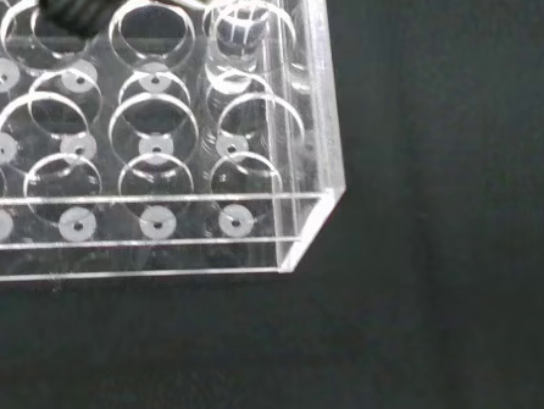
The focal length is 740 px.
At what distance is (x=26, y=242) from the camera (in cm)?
21.9

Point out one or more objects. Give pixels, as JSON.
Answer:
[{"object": "test tube", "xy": [242, 28]}]

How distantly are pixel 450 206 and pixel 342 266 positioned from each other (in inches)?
1.68

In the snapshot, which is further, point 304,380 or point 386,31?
point 386,31

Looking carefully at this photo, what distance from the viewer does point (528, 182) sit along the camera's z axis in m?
0.25

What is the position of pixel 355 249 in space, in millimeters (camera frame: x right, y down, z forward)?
(26, 14, 237)

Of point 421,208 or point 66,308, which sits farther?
point 421,208

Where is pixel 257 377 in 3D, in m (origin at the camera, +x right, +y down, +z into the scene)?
(-0.004, 0.051, 0.220)

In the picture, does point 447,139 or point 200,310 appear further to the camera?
point 447,139

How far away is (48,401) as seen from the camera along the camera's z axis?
8.24 inches

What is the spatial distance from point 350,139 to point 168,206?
0.07 meters

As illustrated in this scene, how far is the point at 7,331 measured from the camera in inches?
8.41

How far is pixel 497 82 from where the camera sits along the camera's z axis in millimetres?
264

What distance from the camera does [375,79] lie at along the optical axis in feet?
0.85

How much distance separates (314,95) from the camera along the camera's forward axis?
0.564 feet

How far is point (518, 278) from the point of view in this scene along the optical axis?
0.24 m

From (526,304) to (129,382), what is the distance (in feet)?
0.41

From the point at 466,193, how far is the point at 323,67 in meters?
0.10
